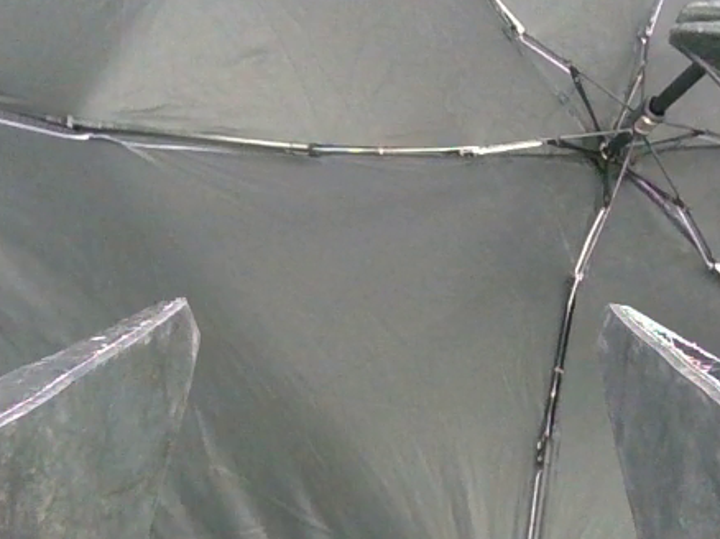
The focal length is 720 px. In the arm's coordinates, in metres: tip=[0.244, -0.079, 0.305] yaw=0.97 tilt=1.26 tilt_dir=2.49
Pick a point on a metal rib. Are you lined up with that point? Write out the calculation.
Metal rib: at (559, 377)
Going straight down, the gripper lands at: (343, 443)
Gap right in the picture: about 0.133 m
Gap up in the picture: about 0.044 m
Picture right, in the arm's axes = (cos(yaw), sin(yaw)) = (cos(0.97), sin(0.97)) = (0.565, 0.825)
Picture up, in the arm's axes = (-sin(yaw), cos(yaw)) = (-0.825, 0.565)
Move = gap right * picture right + gap up * picture up = 0.133 * (0.565, 0.825) + 0.044 * (-0.825, 0.565) = (0.039, 0.135) m
Goal = tip + move = (0.244, -0.079) + (0.039, 0.135) = (0.283, 0.056) m
Length of the move = sqrt(0.039^2 + 0.135^2) = 0.141 m
Lined up (within 0.02 m)? 0.141 >= 0.02, so no
